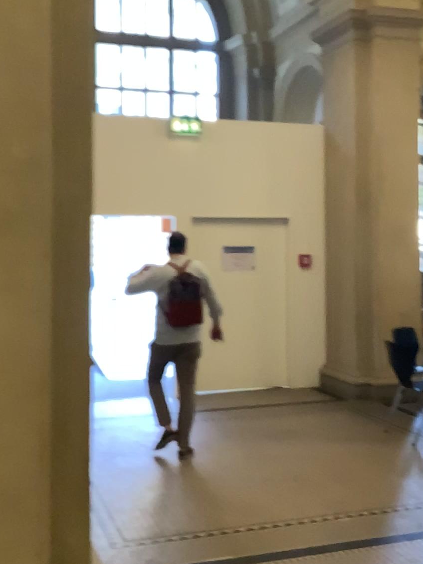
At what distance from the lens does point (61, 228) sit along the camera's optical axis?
11.3 feet

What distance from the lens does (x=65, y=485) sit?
11.4 ft

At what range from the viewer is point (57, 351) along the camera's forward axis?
11.3 ft

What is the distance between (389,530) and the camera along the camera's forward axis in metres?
4.56

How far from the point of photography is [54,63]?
3.34 meters

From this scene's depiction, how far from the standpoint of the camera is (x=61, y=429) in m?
3.44

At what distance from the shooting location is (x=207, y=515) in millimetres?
4886

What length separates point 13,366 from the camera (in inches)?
128

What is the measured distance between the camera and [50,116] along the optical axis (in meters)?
3.35

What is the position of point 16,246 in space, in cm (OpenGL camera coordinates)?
(-77, 14, -324)
